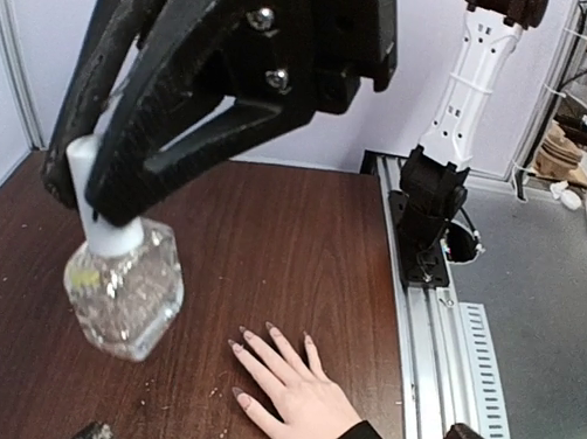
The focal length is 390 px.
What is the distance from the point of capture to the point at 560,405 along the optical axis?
0.374 meters

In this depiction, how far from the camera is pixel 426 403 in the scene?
38.0 centimetres

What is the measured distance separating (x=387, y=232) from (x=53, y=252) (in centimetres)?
49.9

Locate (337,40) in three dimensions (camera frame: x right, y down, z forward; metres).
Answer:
(0.014, -0.057, 0.116)

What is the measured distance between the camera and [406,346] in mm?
436

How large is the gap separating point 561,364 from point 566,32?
526mm

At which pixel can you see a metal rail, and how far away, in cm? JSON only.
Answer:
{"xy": [440, 342], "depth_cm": 44.0}

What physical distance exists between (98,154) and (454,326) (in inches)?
18.71

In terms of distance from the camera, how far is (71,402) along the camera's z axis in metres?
0.343

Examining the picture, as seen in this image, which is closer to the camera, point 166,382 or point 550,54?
point 166,382

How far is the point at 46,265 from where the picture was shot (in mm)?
478

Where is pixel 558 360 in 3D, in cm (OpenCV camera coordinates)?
(35.9, 18.1, 42.4)

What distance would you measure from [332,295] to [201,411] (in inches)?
8.44

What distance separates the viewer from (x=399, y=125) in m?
0.694

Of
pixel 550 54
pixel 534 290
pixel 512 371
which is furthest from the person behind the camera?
pixel 550 54

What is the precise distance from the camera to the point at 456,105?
42.2cm

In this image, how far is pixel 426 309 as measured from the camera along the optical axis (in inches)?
18.88

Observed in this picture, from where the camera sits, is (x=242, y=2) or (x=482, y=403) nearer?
(x=242, y=2)

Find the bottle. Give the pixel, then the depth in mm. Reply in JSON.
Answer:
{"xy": [125, 288], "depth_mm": 99}
